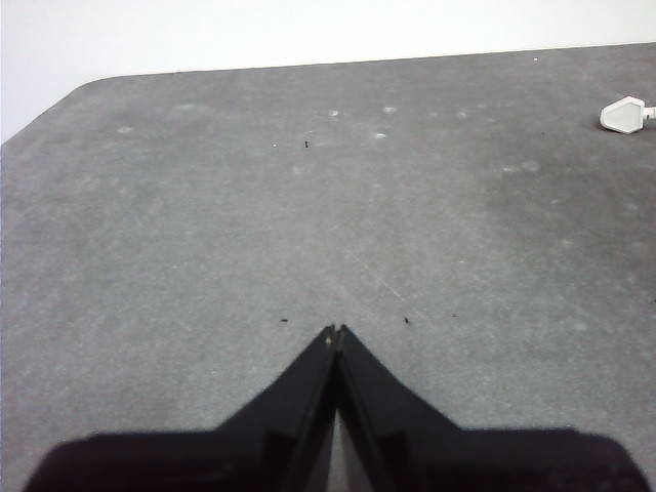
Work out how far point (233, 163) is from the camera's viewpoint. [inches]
Close to 17.5 in.
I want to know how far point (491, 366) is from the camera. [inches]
About 9.3 in from the camera.
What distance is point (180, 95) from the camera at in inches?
Maybe 24.4 in.
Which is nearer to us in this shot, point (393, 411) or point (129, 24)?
Point (393, 411) sits closer.
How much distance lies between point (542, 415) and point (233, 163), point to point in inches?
Approximately 13.4 in.
